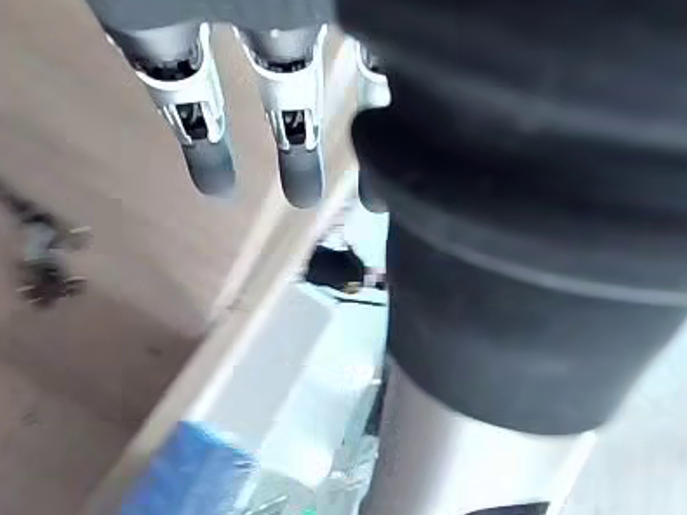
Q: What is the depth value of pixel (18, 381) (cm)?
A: 48.9 cm
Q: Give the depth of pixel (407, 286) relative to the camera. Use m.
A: 0.087 m
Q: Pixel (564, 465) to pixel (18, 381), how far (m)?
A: 0.522 m
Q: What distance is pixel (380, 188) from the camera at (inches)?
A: 2.6 in
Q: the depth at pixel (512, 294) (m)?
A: 0.065 m
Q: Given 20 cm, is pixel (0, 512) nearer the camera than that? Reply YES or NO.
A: NO
